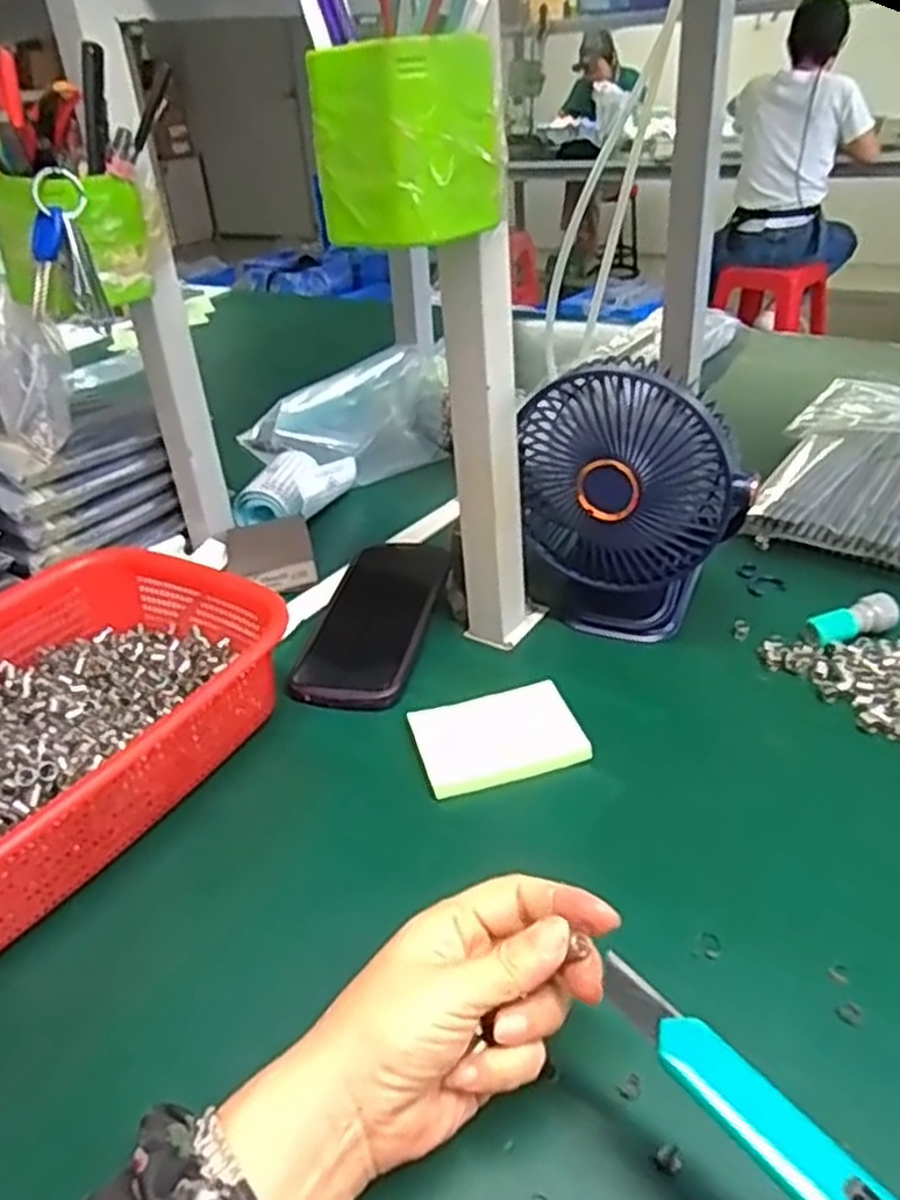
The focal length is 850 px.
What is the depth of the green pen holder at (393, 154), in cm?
39.9
